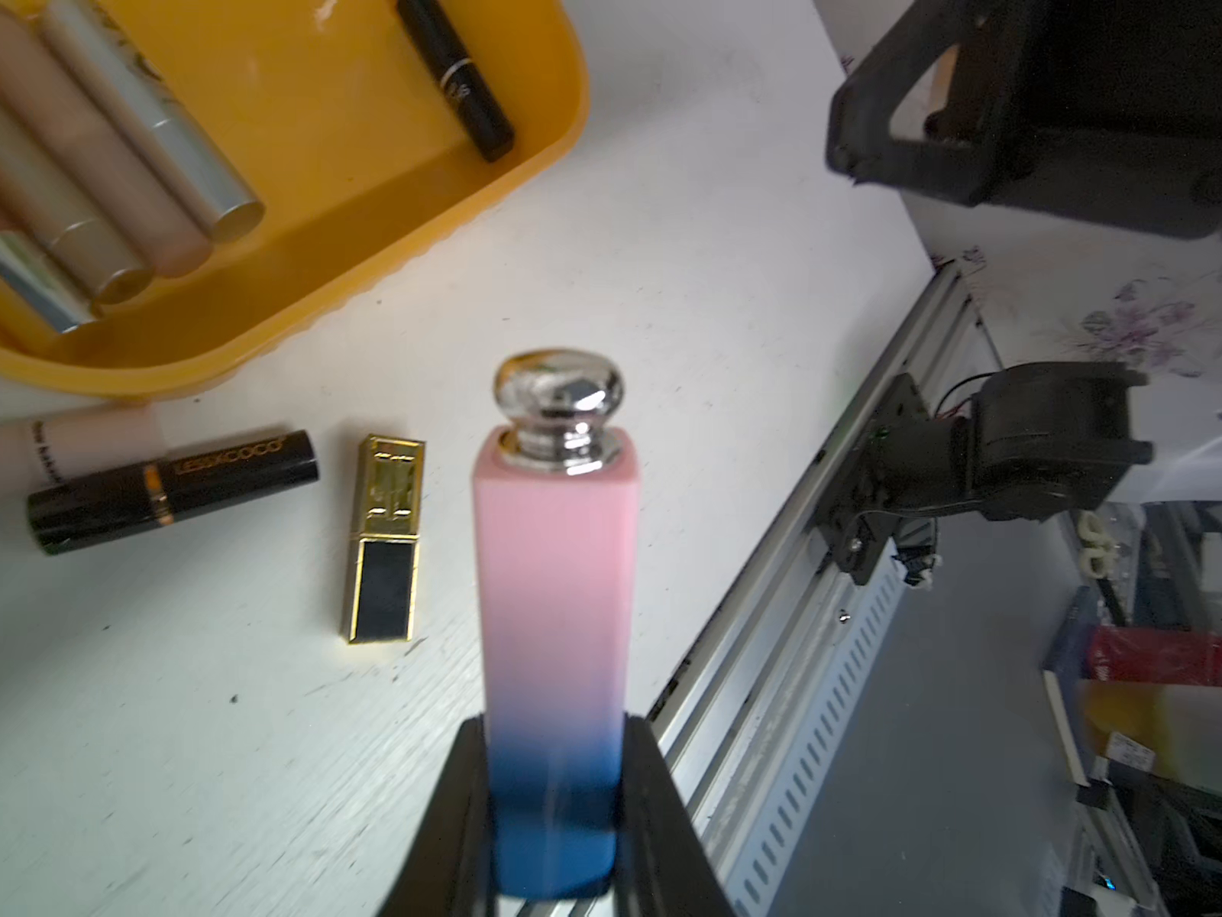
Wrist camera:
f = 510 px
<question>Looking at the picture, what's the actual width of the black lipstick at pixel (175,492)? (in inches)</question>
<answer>Around 0.8 in.</answer>
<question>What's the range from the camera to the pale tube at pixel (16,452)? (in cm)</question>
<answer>Around 15.4 cm.</answer>
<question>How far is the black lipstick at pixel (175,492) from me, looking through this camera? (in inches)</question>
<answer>Around 6.7 in.</answer>
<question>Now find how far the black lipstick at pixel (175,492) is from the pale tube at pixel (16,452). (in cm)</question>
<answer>Around 4.1 cm.</answer>
